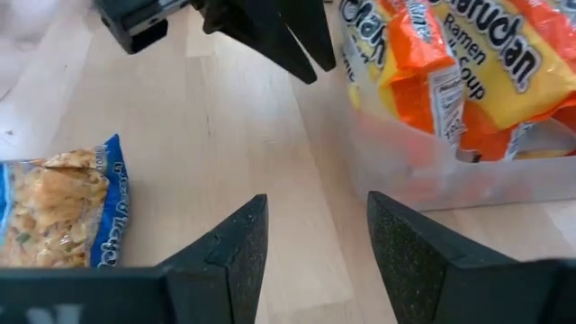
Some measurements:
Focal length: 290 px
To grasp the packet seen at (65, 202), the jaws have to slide left.
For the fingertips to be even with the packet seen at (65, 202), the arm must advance 0.04 metres.
